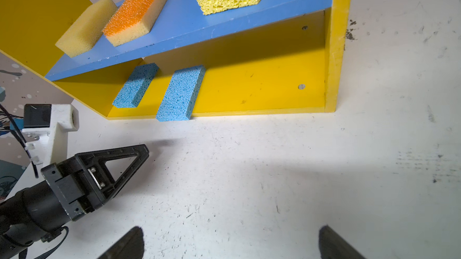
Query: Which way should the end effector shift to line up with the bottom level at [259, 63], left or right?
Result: right
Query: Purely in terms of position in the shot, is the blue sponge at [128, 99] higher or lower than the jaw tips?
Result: higher
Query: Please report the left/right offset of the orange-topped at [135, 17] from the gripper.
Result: left by 120mm
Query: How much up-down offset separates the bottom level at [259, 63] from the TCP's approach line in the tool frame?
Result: up by 54mm
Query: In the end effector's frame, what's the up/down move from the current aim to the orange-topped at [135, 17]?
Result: up by 112mm
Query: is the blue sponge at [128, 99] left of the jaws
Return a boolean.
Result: true
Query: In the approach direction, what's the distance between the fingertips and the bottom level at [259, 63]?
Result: around 277mm
